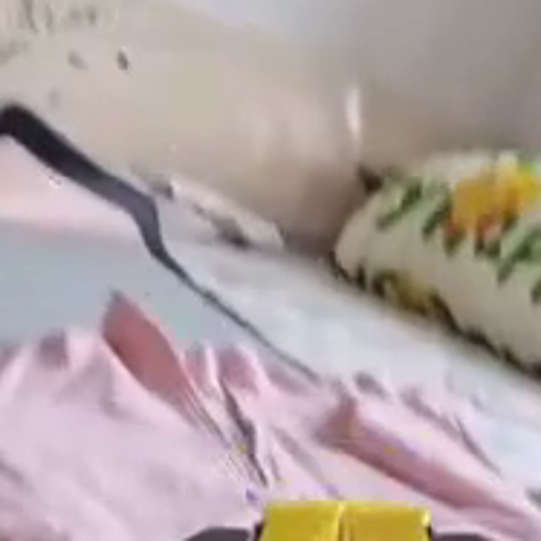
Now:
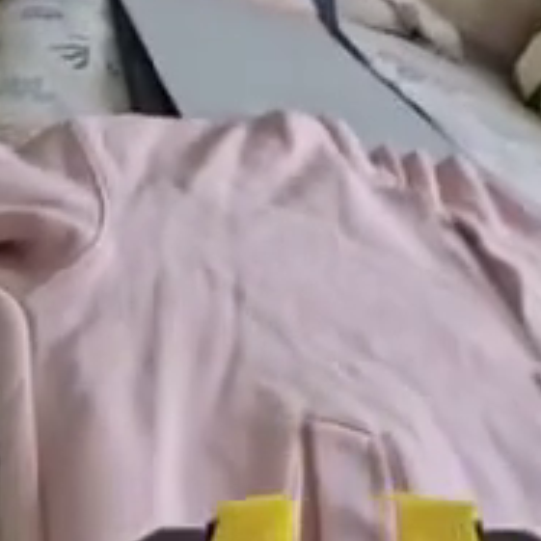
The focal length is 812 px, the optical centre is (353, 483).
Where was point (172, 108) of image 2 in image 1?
out of view
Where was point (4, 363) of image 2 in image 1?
out of view
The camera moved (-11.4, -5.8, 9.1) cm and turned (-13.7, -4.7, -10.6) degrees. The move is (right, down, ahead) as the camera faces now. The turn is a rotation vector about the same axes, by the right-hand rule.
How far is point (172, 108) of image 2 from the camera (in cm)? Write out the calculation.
Match in image 1: out of view, so can't triangulate
Depth by eye: about 60.8 cm
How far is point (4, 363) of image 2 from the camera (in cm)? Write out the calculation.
Match in image 1: out of view, so can't triangulate
Depth by eye: about 29.5 cm
